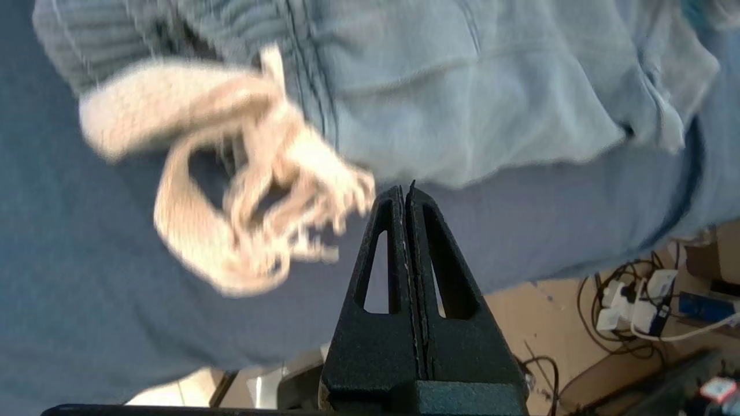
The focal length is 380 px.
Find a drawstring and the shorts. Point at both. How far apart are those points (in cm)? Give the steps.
Drawstring: pixel (248, 190), depth ≈ 16.6 cm
Shorts: pixel (474, 98), depth ≈ 21.5 cm
Gap in the image plane ≈ 12.6 cm
Depth gap = 21.5 - 16.6 = 4.9 cm
Straight-line distance = √(gap in the image plane² + depth gap²) = √(12.6² + 4.9²) = 13.5 cm
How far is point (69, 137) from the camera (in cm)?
18.6
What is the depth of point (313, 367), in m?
0.599
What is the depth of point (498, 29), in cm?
21.6
